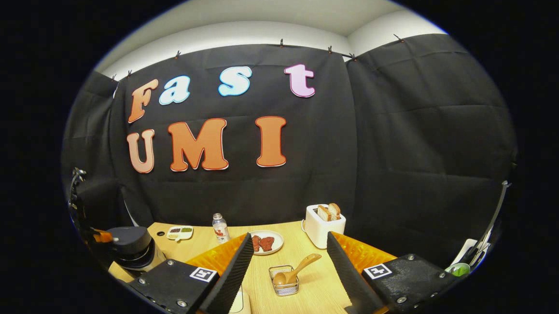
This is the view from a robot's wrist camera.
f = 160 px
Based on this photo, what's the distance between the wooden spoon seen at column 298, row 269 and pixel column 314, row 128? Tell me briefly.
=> 80.8 centimeters or so.
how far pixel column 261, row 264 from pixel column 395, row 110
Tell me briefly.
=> Roughly 108.1 centimeters.
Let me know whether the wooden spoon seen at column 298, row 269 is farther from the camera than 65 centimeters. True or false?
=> false
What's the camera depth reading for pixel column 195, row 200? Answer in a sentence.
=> The camera is 77.9 centimeters from pixel column 195, row 200.
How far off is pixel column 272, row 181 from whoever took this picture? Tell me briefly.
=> About 84.4 centimeters from the camera.
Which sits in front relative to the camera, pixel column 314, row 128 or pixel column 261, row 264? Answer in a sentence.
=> Pixel column 261, row 264 is in front.
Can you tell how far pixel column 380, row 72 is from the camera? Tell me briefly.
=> 71.9 centimeters, roughly.
